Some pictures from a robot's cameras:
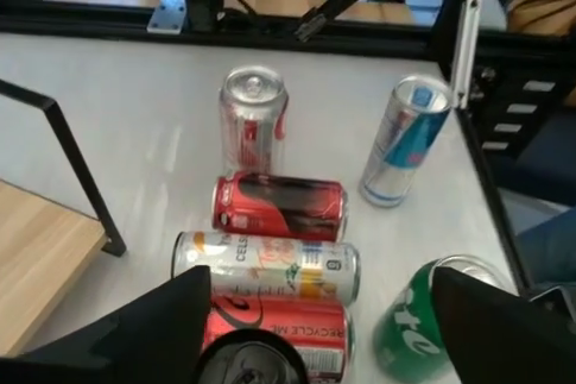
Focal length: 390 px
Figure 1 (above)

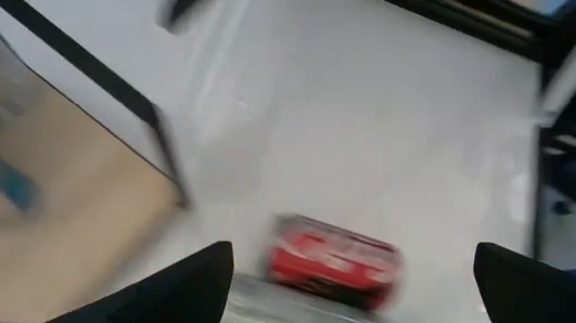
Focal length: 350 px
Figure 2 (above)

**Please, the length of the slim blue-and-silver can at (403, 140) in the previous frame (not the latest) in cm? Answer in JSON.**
{"estimate_cm": 13.9}

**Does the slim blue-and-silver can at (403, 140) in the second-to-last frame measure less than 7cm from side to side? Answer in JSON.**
{"estimate": true}

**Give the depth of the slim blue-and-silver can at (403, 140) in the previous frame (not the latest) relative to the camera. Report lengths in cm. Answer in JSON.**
{"estimate_cm": 34.7}

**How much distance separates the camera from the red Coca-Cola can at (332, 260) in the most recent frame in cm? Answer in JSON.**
{"estimate_cm": 30.0}

